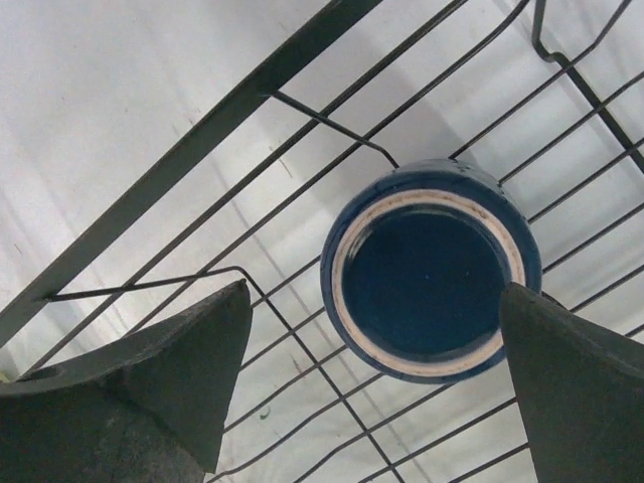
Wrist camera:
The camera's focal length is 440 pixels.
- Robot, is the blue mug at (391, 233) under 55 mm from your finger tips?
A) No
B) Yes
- B
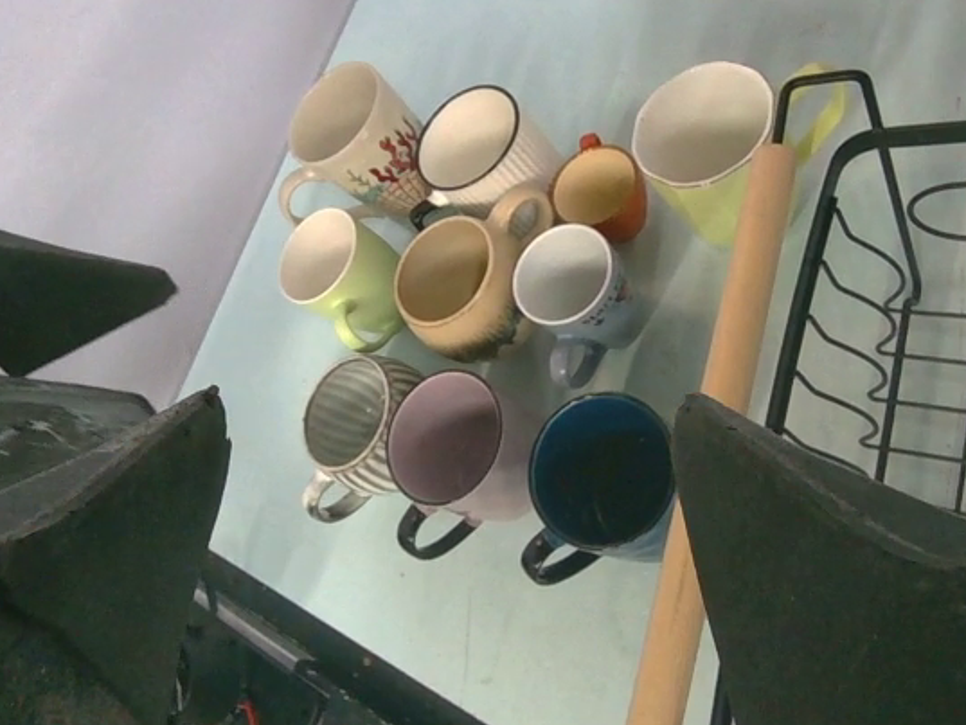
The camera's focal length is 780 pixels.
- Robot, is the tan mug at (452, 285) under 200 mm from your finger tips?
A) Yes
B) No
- B
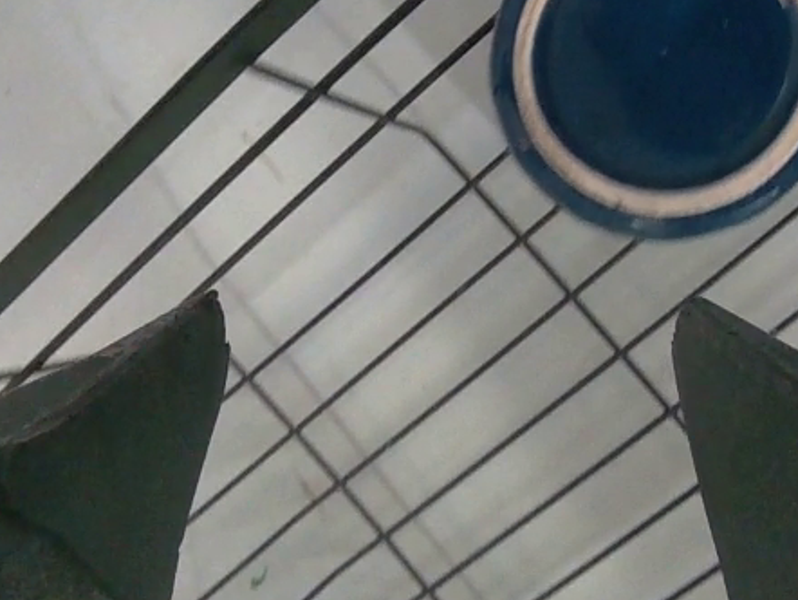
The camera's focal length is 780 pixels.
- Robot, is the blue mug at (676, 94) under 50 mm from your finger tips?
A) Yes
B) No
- B
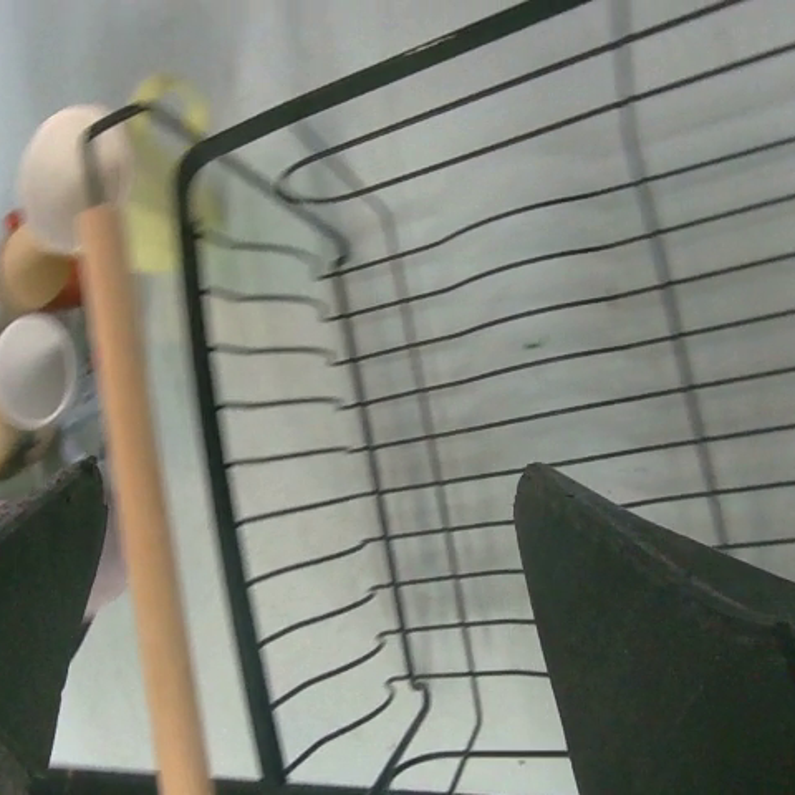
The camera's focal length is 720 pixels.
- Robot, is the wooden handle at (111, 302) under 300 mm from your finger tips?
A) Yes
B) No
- A
